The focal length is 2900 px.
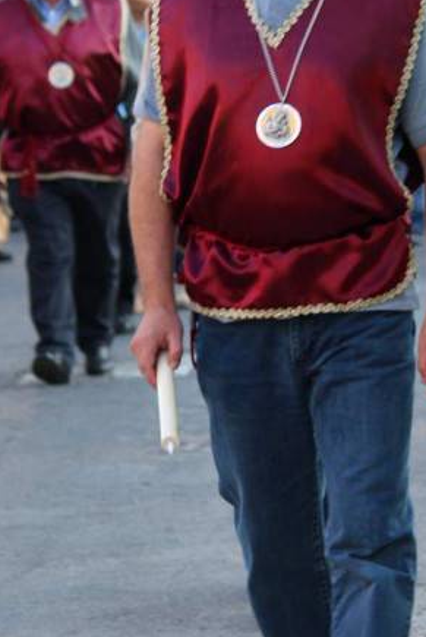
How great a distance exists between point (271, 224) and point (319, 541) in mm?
632

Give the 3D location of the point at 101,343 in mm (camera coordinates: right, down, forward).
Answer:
(-485, 108, 12728)

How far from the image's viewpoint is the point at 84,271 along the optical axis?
41.7 feet

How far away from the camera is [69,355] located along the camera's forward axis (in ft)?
40.4

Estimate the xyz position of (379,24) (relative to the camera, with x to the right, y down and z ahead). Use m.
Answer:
(0.31, -0.54, 5.29)

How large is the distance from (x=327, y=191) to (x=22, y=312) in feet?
34.5

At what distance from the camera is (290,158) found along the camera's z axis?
5245mm

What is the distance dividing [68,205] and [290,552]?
718cm

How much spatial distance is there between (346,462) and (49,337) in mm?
7101

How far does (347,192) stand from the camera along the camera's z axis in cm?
527

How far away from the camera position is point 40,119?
12426mm

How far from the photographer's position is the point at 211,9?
5383 millimetres

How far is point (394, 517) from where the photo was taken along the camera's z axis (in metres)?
5.31

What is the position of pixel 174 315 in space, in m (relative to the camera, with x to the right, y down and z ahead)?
(-0.07, -0.01, 5.45)

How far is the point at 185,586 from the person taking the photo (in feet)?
25.0

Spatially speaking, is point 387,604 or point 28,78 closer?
point 387,604

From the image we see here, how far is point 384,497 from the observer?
17.4 feet

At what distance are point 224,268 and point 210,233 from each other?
82mm

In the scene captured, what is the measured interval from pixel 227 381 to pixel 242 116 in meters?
0.51
